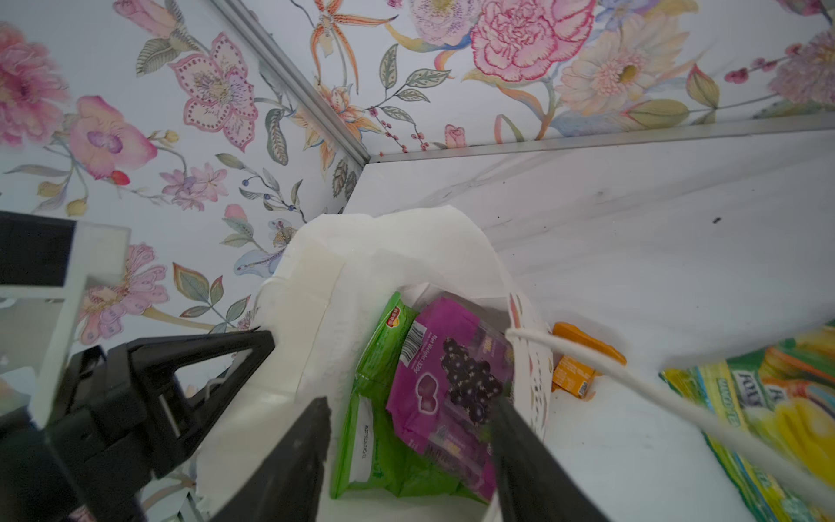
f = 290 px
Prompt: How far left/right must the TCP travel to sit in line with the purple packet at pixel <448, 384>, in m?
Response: 0.036m to the right.

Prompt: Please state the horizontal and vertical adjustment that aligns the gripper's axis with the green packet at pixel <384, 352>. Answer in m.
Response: 0.024m to the left / 0.113m down.

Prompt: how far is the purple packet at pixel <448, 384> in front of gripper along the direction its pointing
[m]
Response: 0.129m.

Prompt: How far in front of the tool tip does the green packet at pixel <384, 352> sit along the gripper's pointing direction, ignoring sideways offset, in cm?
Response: 14.2cm.

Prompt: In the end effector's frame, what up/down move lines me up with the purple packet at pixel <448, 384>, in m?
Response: 0.139m down.

